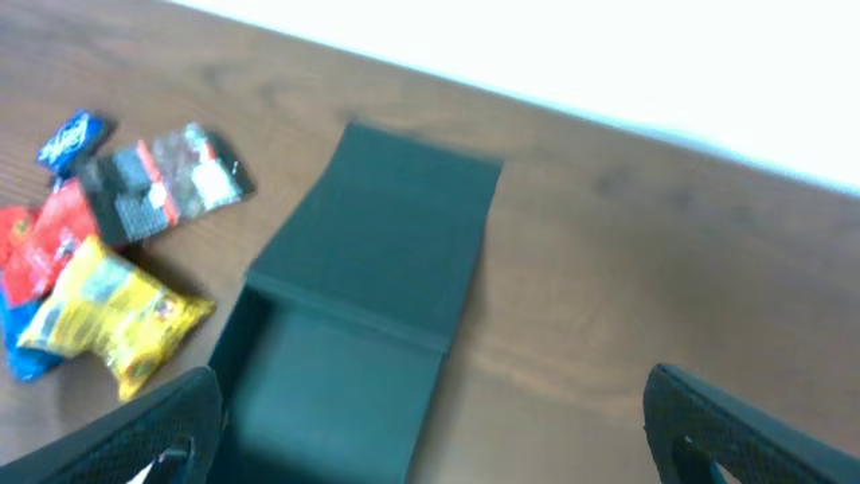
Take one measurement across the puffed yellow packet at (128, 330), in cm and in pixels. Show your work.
Physical size ≈ 12.9 cm
Edges: (54, 289), (170, 354)
Size in the image = √((170 − 54)² + (354 − 289)²) = 133 px
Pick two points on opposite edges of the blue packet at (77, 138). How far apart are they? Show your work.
Physical size ≈ 9.0 cm
Edges: (49, 169), (101, 114)
Size in the image = √((101 − 49)² + (169 − 114)²) = 76 px
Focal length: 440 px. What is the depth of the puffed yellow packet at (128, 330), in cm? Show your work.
Depth = focal length × physical size ÷ size in the image = 440 × 12.9 ÷ 133 = 42.7 cm
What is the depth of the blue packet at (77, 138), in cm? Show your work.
Depth = focal length × physical size ÷ size in the image = 440 × 9.0 ÷ 76 = 52.1 cm
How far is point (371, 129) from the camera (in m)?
0.552
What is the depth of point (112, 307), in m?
0.424
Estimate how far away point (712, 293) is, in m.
0.484
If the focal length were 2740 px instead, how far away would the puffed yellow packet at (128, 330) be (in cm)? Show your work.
Depth = focal length × physical size ÷ size in the image = 2740 × 12.9 ÷ 133 = 265.8 cm
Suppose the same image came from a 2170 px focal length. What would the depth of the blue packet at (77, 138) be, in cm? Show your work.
Depth = focal length × physical size ÷ size in the image = 2170 × 9.0 ÷ 76 = 257.0 cm
